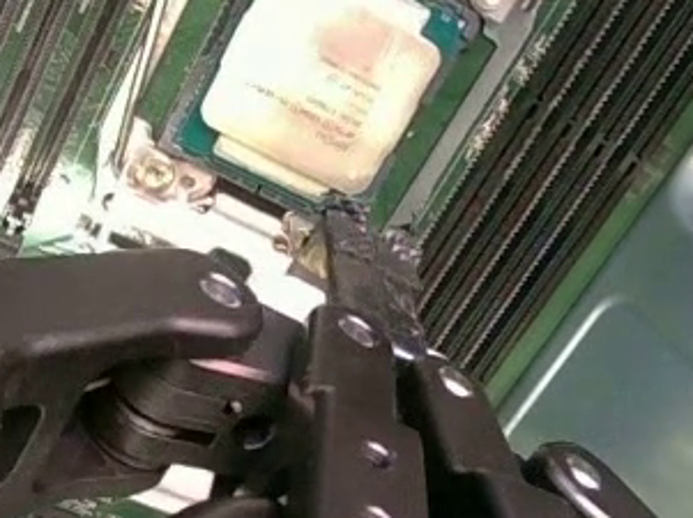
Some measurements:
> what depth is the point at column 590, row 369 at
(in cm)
The point at column 590, row 369 sits about 23.2 cm away.
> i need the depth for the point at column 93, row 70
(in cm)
Estimated at 19.8 cm.
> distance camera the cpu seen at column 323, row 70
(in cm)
It's 20.1 cm away.
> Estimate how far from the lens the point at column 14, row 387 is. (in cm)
About 8.4 cm.
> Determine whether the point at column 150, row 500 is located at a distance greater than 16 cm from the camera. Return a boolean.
True
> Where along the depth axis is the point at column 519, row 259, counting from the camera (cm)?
23.6 cm or so.
